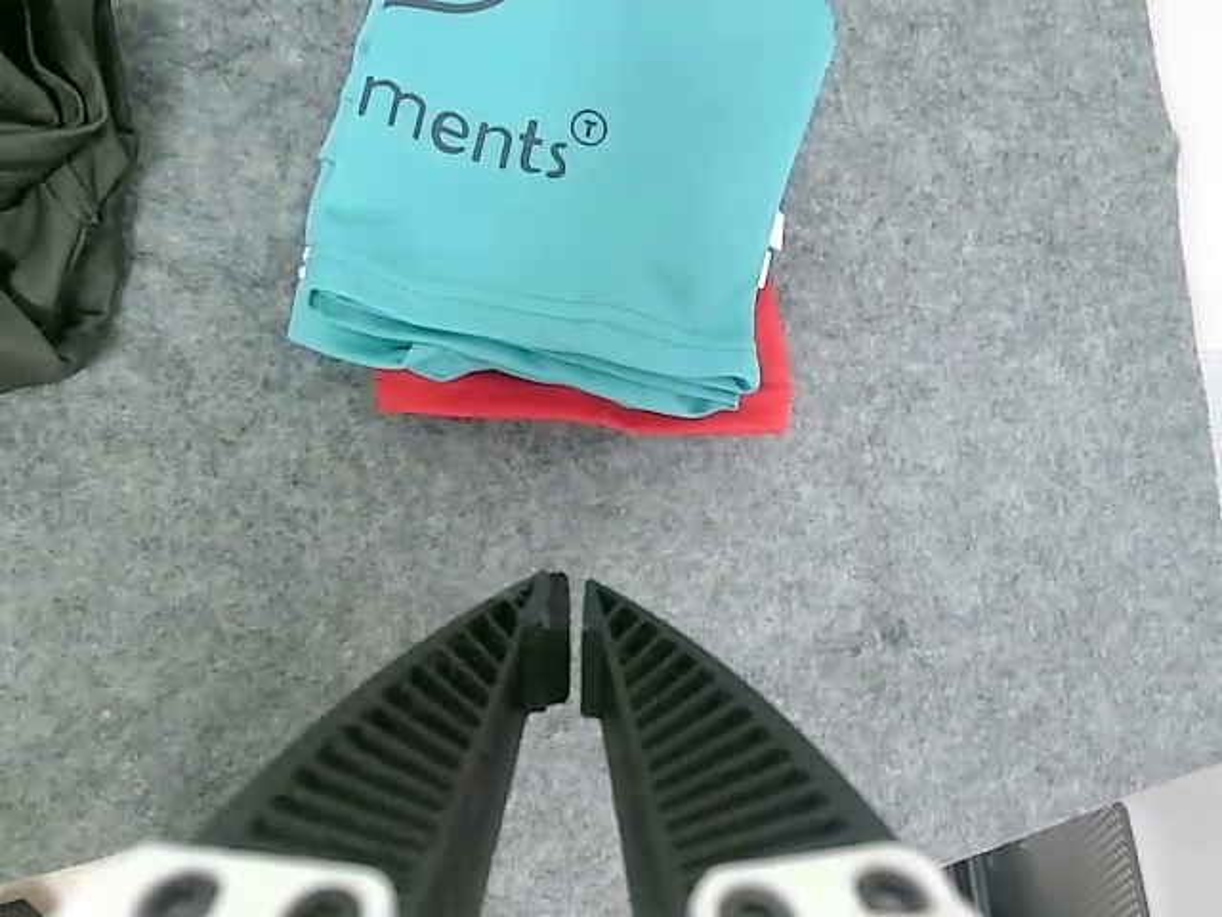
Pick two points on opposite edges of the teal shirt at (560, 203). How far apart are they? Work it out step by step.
Real size ≈ 14.8 cm
Edge pixels: (315, 186), (782, 219)
Apparent size = √((782 - 315)² + (219 - 186)²) = 468 px
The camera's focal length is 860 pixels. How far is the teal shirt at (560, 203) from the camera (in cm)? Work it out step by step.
Distance = focal length × real size / apparent size = 860 × 14.8 / 468 = 27.2 cm
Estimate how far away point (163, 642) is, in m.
0.27
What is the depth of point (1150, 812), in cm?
85.6
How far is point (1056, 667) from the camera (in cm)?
38.2
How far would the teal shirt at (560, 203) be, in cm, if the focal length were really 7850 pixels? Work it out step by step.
Distance = focal length × real size / apparent size = 7850 × 14.8 / 468 = 248.2 cm
